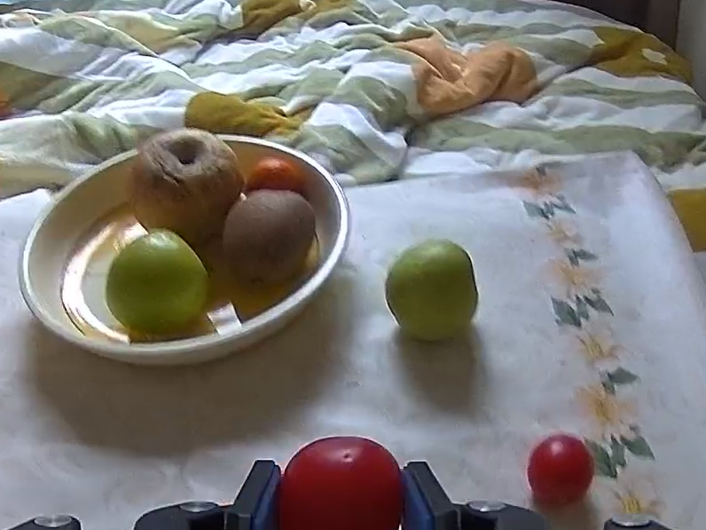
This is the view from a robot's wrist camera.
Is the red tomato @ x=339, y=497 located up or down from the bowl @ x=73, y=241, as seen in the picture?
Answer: down
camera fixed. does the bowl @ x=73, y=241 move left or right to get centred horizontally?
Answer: right
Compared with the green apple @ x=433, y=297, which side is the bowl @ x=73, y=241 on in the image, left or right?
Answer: left
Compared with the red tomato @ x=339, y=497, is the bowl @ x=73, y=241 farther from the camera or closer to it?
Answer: farther
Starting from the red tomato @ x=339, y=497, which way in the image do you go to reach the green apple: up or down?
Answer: up
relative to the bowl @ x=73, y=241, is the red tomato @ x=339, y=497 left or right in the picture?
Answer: right
